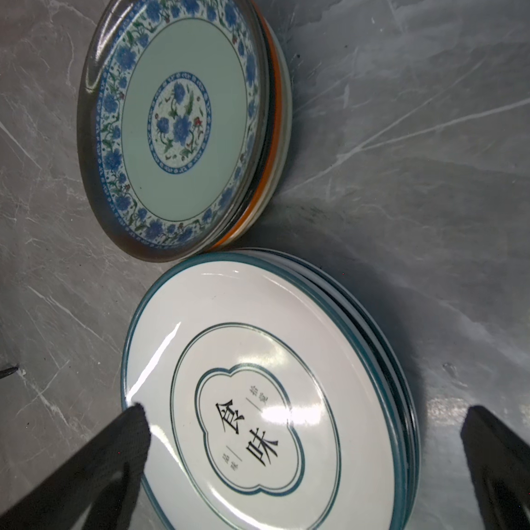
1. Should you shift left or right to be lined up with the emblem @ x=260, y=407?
left
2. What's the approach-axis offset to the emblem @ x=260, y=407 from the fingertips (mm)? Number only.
56
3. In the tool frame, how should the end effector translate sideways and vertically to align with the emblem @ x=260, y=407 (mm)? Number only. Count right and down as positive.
[-26, 67]
